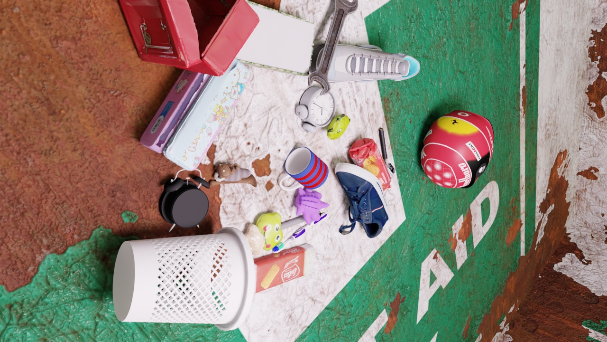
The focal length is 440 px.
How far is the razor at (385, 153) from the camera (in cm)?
125.7
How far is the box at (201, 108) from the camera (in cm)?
77.1
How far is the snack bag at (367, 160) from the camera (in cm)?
118.2
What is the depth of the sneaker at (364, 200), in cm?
116.7
